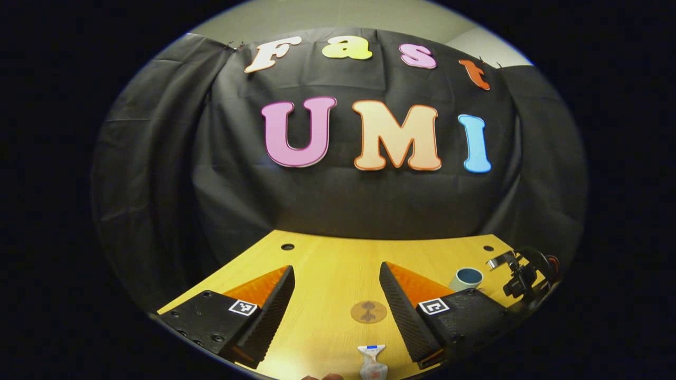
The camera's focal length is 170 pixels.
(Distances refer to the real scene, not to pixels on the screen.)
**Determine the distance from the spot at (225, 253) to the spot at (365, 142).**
approx. 897 mm

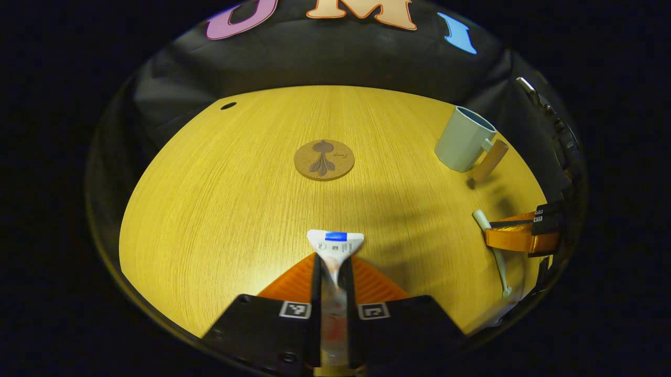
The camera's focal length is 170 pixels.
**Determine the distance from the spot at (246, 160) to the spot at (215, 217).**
approx. 107 mm

